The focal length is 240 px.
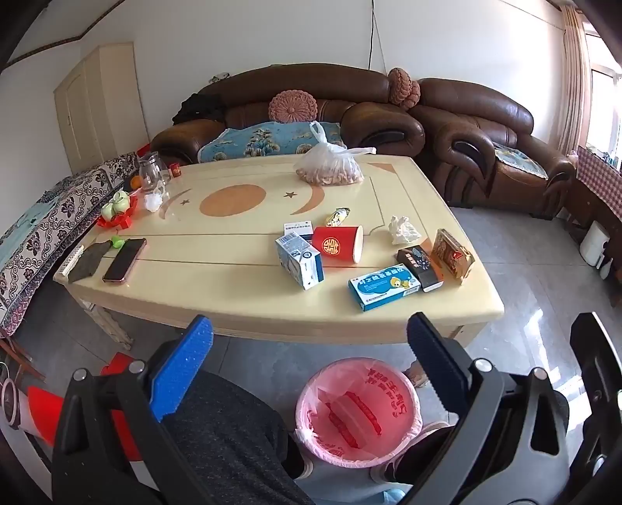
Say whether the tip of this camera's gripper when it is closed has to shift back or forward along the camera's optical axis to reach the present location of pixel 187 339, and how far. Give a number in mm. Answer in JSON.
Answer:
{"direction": "back", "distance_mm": 42}

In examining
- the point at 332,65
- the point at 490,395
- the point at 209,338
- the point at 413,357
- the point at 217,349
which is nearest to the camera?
the point at 490,395

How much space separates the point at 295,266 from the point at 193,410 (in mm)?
271

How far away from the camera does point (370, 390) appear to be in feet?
1.788

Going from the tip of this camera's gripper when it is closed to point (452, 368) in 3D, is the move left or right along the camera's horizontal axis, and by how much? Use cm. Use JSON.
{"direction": "right", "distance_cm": 5.1}

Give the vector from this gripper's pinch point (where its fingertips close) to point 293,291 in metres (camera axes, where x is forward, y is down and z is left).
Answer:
(0.284, 0.037, 0.031)

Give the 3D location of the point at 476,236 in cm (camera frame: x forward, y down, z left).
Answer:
(120.9, -8.0, -101.2)

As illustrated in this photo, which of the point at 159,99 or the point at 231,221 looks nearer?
the point at 231,221

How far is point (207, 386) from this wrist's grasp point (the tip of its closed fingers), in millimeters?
279

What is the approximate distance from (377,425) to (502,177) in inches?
62.54

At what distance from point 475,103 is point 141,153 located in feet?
11.037

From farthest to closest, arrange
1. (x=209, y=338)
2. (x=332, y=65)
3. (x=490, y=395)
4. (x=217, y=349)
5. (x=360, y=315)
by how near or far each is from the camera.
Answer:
1. (x=332, y=65)
2. (x=217, y=349)
3. (x=360, y=315)
4. (x=209, y=338)
5. (x=490, y=395)

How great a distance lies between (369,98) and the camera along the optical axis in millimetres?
1564

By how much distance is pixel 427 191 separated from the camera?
675 mm

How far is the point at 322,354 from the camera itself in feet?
2.569

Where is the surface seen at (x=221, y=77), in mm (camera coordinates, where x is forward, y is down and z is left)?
(1646, -1570, 818)

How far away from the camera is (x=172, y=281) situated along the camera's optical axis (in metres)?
0.440

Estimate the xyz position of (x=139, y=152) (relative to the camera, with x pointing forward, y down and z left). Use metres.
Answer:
(2.040, -1.113, 1.962)

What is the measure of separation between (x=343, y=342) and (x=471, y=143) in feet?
4.763

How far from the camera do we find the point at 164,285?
17.02 inches

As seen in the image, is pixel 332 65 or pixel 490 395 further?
pixel 332 65

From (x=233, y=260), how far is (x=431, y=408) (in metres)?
0.746

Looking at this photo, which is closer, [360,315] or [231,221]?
[360,315]

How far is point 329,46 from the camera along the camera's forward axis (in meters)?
1.504

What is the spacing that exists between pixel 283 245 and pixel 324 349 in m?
0.543

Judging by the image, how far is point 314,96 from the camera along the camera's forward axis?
1.603 metres

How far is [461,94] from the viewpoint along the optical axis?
54.84 inches
